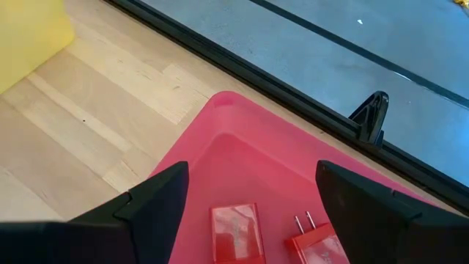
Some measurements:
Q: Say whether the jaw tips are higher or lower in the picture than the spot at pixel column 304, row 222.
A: higher
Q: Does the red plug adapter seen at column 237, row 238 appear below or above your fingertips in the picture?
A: below
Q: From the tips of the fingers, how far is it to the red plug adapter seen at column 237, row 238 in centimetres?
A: 12.3 cm
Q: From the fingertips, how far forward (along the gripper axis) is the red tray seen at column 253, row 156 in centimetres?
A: 14.8 cm
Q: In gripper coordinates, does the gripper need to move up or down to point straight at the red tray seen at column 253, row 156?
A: down
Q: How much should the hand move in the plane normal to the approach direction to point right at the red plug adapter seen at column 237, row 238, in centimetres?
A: left: 0.8 cm, down: 10.4 cm
